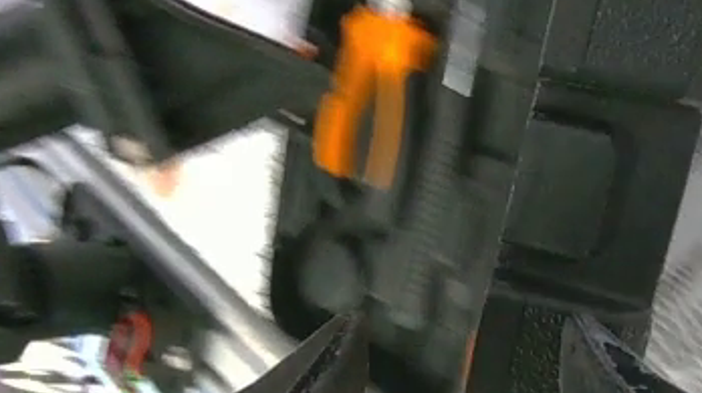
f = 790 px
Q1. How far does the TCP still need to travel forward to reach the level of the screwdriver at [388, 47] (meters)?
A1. 0.200 m

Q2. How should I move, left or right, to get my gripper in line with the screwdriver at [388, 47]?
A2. left

